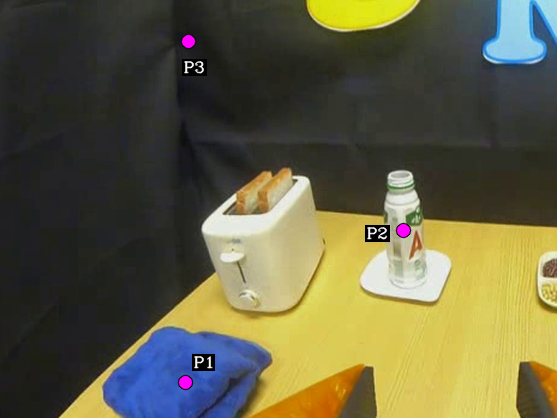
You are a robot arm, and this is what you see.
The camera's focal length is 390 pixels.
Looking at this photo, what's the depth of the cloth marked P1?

45.6 centimetres

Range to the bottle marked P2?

63.5 centimetres

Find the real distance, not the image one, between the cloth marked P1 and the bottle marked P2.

44.2 centimetres

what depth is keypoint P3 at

120.4 centimetres

